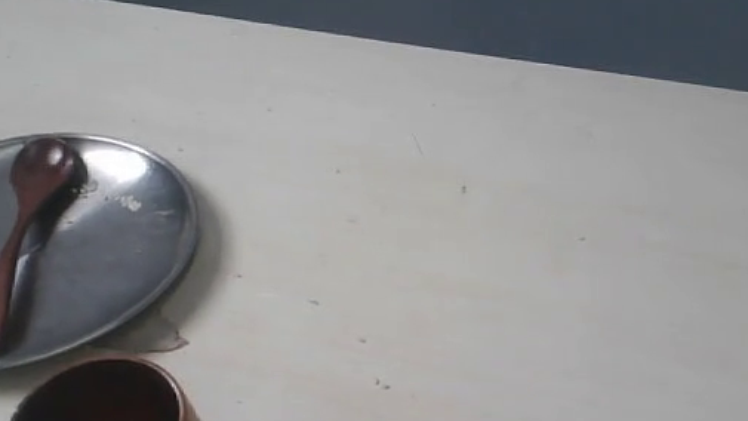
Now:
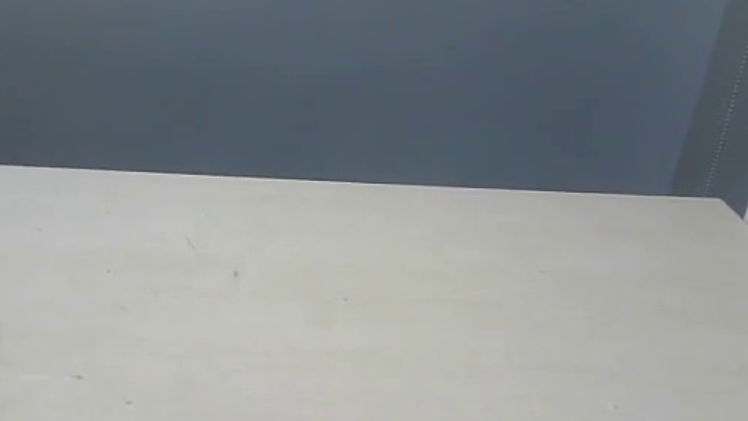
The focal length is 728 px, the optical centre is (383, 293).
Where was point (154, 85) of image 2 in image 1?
out of view
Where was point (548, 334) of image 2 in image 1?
out of view
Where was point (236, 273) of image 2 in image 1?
[464, 189]
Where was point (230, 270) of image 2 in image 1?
[458, 184]
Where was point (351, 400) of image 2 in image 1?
[584, 374]
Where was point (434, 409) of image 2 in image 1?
[674, 400]
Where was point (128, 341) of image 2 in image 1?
[358, 264]
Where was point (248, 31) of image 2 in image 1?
out of view
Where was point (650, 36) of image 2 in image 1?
out of view
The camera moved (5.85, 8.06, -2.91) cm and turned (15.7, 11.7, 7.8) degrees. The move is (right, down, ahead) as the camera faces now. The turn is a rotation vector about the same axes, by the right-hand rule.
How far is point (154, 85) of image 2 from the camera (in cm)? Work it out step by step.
In image 1: out of view, so can't triangulate
Depth ≈ 88.5 cm
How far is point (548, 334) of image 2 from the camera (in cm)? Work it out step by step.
In image 1: out of view, so can't triangulate
Depth ≈ 48.7 cm
